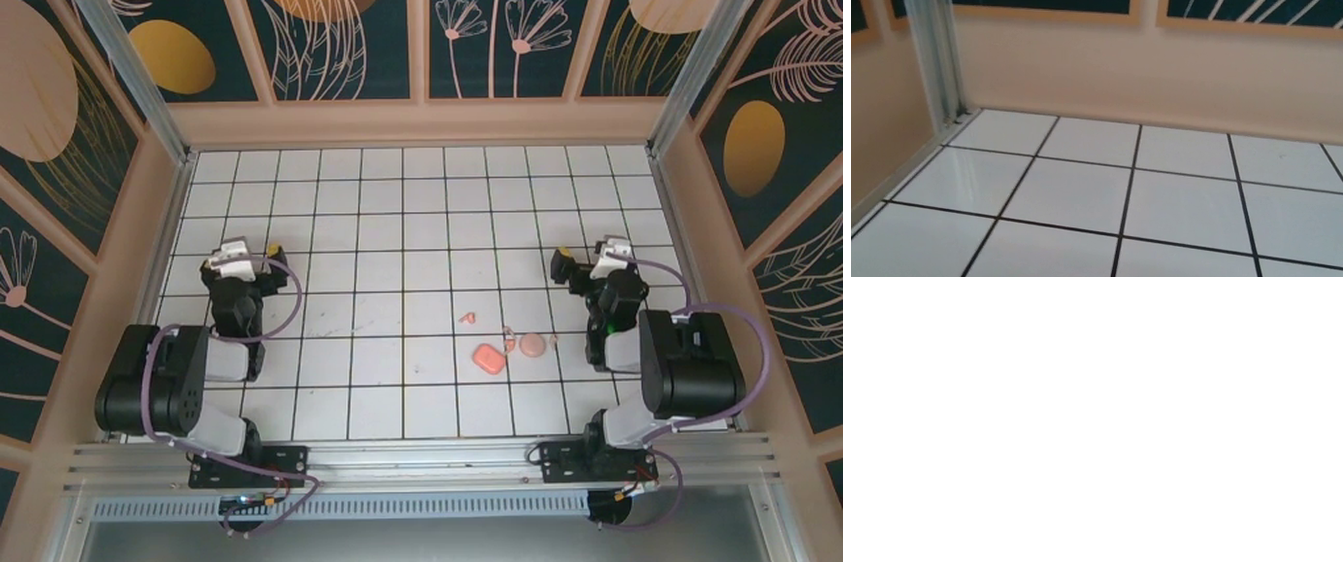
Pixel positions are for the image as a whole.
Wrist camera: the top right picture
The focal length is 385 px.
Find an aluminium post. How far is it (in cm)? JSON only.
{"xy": [936, 43], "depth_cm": 47.2}
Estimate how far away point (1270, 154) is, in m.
0.40
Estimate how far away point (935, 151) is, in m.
0.40
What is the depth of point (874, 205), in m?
0.32
